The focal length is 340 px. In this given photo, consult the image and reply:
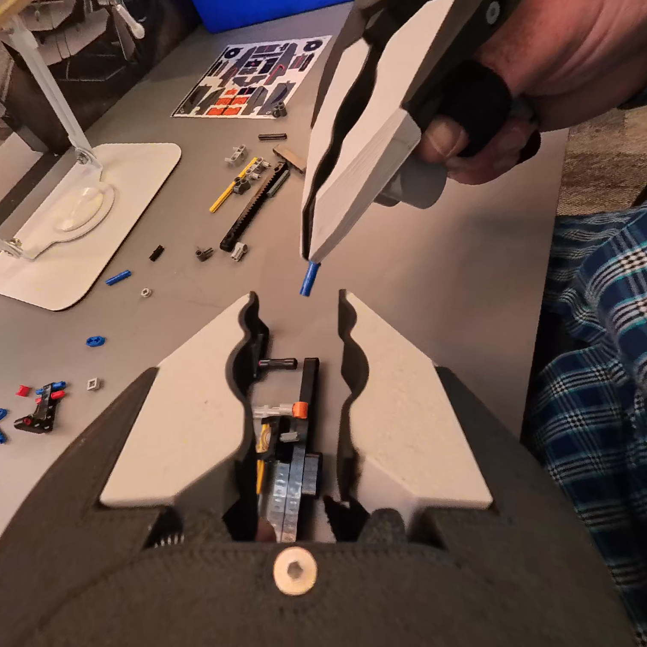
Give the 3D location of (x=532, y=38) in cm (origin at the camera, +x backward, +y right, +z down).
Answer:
(-14.3, 8.0, -11.0)

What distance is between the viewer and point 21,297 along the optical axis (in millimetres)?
318

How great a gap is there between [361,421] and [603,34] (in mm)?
188

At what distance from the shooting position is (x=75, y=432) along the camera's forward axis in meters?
0.236

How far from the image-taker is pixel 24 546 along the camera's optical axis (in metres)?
0.051

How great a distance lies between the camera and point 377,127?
13.2 centimetres

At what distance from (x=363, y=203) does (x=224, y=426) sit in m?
0.106

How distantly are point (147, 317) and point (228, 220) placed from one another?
0.111 m

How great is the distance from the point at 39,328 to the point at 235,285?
0.196m

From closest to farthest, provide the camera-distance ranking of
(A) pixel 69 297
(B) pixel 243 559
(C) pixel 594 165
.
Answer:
1. (B) pixel 243 559
2. (A) pixel 69 297
3. (C) pixel 594 165

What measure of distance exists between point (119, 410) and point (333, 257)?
205 millimetres

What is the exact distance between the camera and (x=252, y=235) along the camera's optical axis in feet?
0.957

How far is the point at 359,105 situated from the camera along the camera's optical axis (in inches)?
6.26

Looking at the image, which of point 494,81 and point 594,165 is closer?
point 494,81

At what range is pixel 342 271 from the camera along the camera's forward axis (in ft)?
0.830

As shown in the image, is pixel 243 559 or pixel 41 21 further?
pixel 41 21

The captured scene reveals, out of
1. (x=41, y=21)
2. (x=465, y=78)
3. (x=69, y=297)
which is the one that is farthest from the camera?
(x=41, y=21)

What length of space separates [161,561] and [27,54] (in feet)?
1.436

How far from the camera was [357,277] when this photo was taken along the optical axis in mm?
248

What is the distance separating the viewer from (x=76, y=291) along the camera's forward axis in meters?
0.304

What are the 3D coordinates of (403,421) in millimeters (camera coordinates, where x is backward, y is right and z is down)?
(-78, 17, 22)

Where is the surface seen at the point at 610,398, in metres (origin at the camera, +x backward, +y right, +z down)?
(-0.183, 0.142, 0.038)

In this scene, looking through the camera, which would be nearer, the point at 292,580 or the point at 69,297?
the point at 292,580
